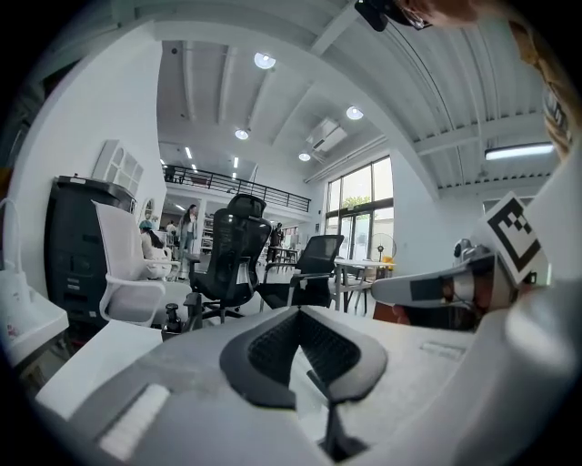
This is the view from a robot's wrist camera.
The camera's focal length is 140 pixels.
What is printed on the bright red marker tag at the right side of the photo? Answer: The tag isn't red; it is white with a black, blocky square pattern.
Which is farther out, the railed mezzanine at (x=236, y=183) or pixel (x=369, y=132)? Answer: railed mezzanine at (x=236, y=183)
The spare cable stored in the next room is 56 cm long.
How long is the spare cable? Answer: 56 cm
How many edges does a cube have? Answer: Twelve edges
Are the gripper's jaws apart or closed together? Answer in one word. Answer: Apart
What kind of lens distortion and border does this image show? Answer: It has a curved fisheye look with dark, rounded corners.
